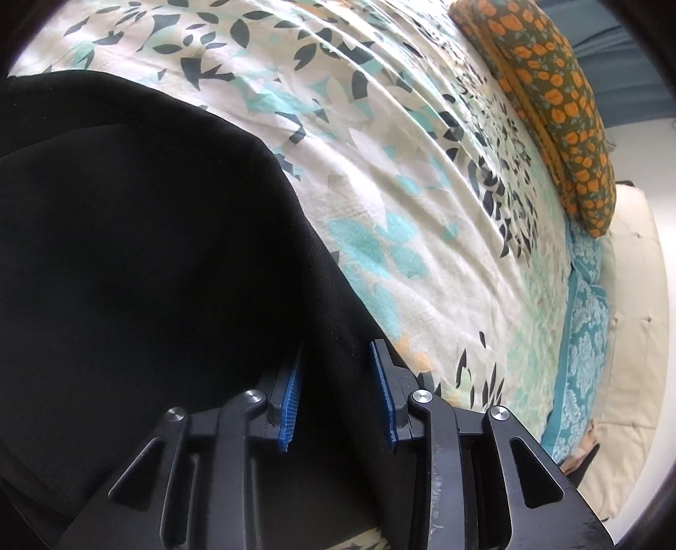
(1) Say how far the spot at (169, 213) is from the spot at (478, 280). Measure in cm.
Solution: about 25.1 cm
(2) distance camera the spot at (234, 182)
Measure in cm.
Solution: about 10.0 cm
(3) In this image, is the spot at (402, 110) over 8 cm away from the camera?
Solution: yes
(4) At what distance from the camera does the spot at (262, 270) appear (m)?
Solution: about 0.109 m
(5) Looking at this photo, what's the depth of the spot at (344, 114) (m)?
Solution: about 0.145 m
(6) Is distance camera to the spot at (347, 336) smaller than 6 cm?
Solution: no
